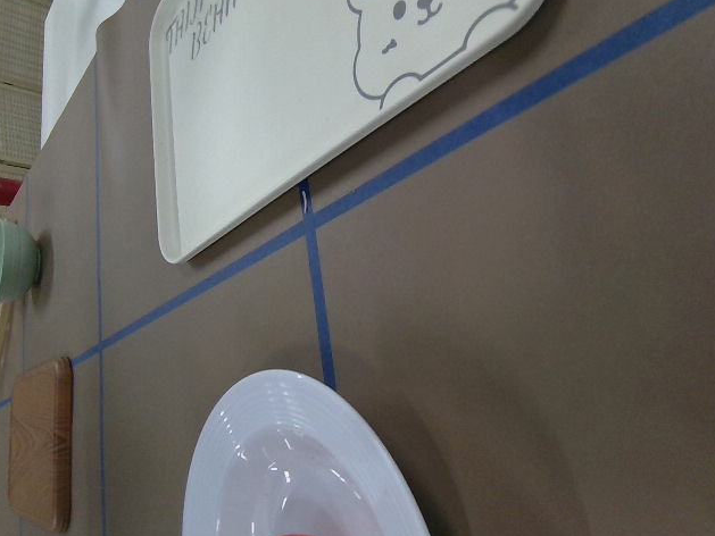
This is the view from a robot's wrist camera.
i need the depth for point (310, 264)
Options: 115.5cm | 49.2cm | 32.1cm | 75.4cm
32.1cm
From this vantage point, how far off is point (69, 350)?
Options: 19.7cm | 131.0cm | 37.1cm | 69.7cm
69.7cm
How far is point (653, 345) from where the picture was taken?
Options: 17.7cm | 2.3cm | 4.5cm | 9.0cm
17.7cm
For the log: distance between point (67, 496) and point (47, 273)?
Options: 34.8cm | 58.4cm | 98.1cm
34.8cm
